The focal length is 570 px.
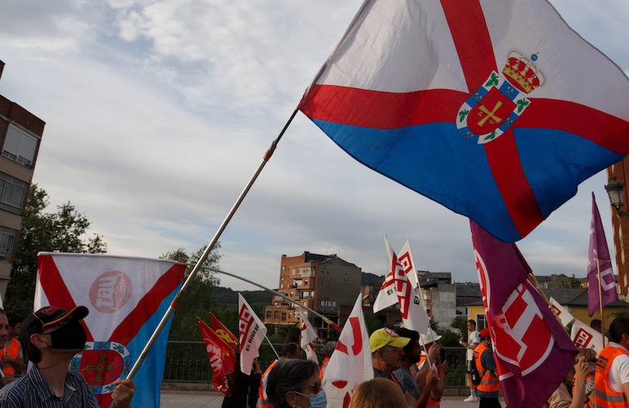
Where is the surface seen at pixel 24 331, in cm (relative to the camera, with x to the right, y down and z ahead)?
(-129, 57, 275)

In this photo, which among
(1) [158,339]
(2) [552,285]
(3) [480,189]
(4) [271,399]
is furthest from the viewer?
(2) [552,285]

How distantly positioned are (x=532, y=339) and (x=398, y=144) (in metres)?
2.00

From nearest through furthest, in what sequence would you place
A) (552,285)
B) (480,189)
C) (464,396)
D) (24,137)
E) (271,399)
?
(271,399) → (480,189) → (464,396) → (24,137) → (552,285)

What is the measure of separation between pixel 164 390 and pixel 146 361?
12564 millimetres

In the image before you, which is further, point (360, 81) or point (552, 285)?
point (552, 285)

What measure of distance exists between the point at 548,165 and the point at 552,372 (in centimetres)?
176

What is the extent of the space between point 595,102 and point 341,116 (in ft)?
5.50

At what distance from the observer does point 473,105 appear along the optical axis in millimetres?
3692

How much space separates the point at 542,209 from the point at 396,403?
1.92m

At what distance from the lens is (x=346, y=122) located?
366 centimetres

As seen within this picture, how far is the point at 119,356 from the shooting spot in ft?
14.4

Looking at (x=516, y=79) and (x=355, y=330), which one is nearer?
(x=516, y=79)

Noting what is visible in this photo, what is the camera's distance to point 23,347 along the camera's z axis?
277cm

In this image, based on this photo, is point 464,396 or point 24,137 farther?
point 24,137

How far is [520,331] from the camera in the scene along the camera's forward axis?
4436 millimetres

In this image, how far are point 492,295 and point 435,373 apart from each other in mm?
1200

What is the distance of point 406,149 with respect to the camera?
3712 millimetres

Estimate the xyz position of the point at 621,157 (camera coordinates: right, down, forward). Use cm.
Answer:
(206, -31, 359)

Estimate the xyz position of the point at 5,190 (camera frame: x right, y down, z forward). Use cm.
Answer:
(-1787, -87, 3555)

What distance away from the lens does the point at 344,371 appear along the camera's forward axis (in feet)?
15.1

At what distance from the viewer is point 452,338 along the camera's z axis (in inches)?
1402

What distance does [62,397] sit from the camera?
2.80 m
